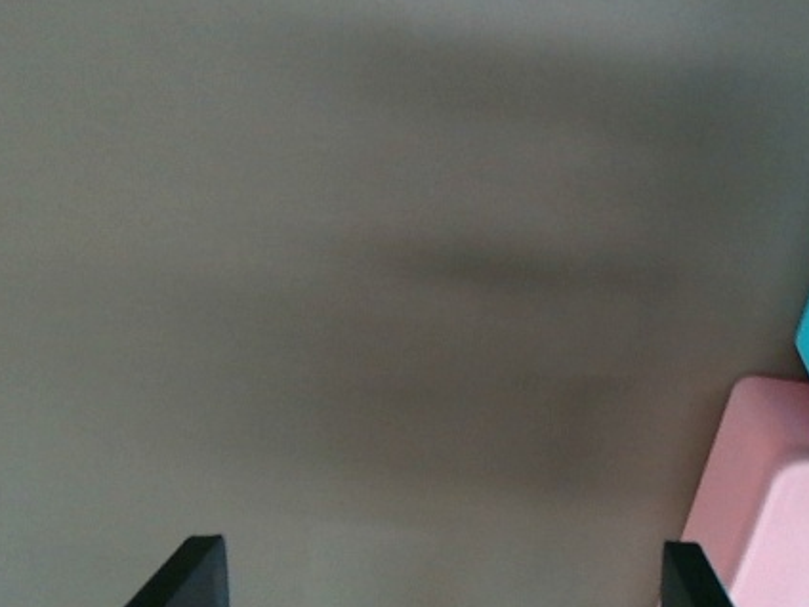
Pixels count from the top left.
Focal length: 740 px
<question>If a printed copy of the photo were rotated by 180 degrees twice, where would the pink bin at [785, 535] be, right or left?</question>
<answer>right</answer>
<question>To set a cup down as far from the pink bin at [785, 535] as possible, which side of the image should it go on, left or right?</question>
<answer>left</answer>
